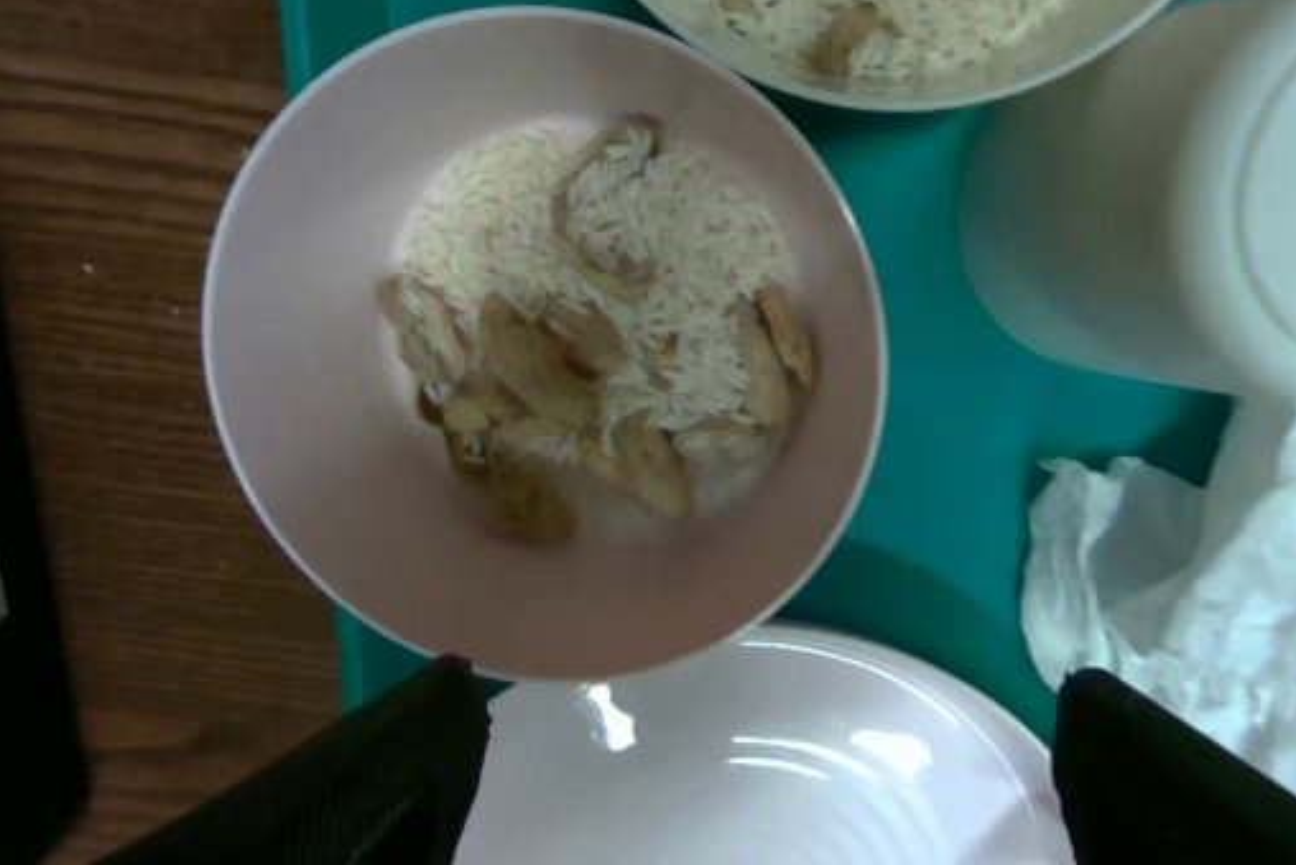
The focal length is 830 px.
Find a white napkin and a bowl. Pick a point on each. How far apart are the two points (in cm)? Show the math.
White napkin: at (1210, 593), depth ≈ 15.0 cm
Bowl: at (570, 611), depth ≈ 17.8 cm
Offset in the image plane ≈ 12.3 cm
Depth offset = 17.8 - 15.0 = 2.8 cm
Straight-line distance = sqrt(offset in the image plane^2 + depth offset^2) = sqrt(12.3^2 + 2.8^2) = 12.6 cm
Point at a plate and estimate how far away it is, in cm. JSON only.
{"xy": [797, 748], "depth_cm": 21.1}
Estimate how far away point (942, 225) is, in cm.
18.4
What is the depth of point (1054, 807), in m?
0.205
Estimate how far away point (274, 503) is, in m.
0.153
